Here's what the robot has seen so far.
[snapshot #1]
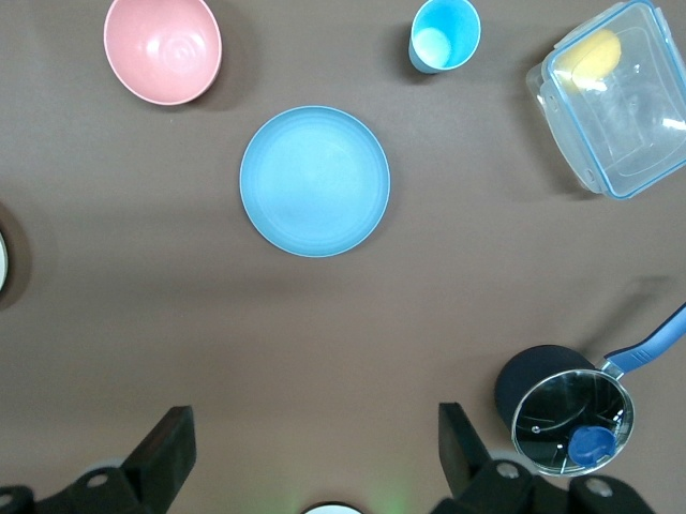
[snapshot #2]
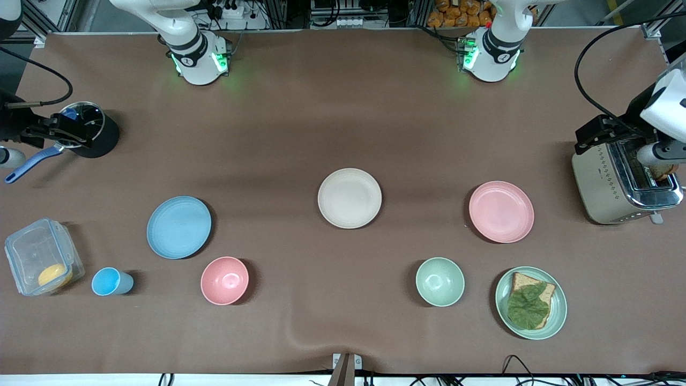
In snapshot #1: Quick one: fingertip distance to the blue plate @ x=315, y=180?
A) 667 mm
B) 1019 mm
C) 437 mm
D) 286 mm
C
